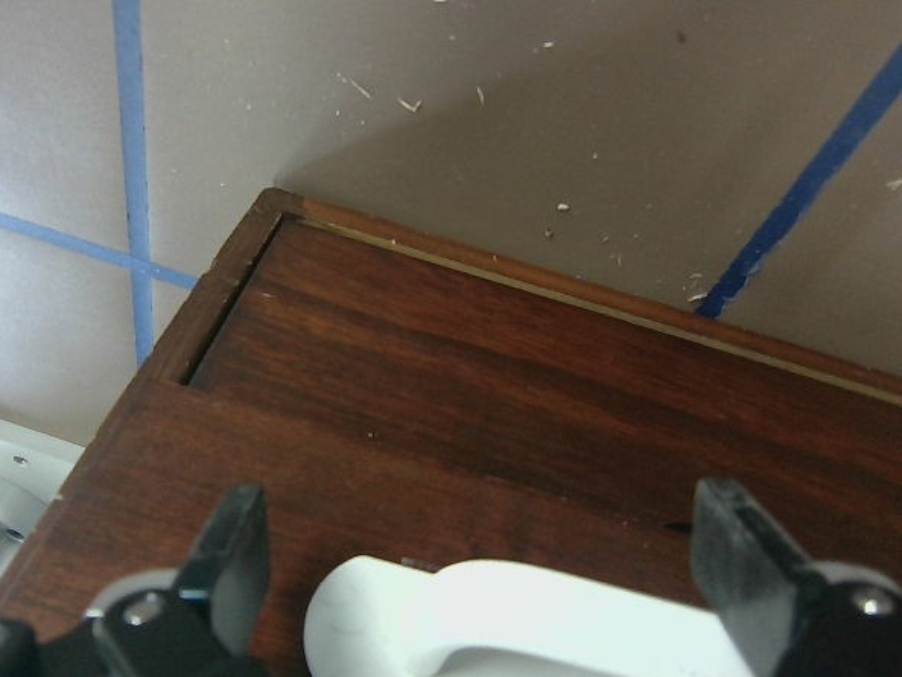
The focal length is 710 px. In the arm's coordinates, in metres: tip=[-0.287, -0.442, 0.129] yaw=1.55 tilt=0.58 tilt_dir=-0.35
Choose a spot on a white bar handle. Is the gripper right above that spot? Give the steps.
White bar handle: pixel (537, 621)
Where the gripper would land: (540, 170)
Gap right in the image ≈ 0.017 m
Gap up in the image ≈ -0.042 m
Image right, in the arm's axes = (cos(yaw), sin(yaw)) = (cos(1.55), sin(1.55)) = (0.021, 1.000)
Image up, in the arm's axes = (-sin(yaw), cos(yaw)) = (-1.000, 0.021)
Move = gap right · image right + gap up · image up = 0.017 · (0.021, 1.000) + (-0.042) · (-1.000, 0.021) = (0.042, 0.016) m
Target = tip + move = (-0.287, -0.442) + (0.042, 0.016) = (-0.245, -0.426) m
Length of the move = √(0.042² + 0.016²) = 0.045 m
Lined up (within 0.02 m)? 0.045 ≥ 0.02, so no
